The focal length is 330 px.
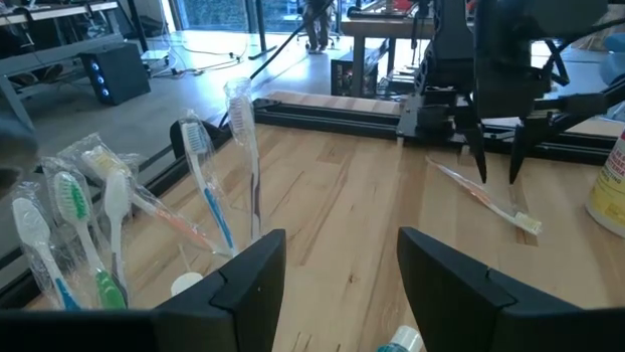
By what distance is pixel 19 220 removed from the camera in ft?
0.645

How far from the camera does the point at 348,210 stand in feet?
1.407

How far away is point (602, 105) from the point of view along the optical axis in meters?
0.313

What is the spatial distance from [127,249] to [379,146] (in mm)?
410

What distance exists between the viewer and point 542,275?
0.329 m

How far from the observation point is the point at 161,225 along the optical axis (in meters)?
0.420

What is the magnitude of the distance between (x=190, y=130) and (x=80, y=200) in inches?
5.03

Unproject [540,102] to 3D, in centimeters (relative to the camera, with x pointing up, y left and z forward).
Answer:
(7.8, -24.0, 33.8)

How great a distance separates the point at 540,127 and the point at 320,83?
10.192 ft

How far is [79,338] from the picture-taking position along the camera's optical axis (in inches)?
1.38

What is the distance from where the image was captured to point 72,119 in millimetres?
2931

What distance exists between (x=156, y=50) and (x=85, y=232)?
4833 millimetres

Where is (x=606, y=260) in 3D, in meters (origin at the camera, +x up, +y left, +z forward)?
(-0.091, -0.315, 0.341)

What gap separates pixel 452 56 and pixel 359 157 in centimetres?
20.4

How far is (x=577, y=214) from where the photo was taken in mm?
404

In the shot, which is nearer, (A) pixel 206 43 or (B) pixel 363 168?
(B) pixel 363 168

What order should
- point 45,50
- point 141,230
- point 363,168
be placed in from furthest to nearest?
point 45,50
point 363,168
point 141,230

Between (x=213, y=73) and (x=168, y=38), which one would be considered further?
(x=168, y=38)

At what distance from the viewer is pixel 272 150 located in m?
0.577

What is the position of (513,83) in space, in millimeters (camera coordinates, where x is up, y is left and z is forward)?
(87, -191, 304)

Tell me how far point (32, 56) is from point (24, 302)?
3.368 meters

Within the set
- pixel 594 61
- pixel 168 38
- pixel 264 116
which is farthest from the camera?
pixel 168 38

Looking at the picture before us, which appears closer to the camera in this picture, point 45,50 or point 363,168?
point 363,168
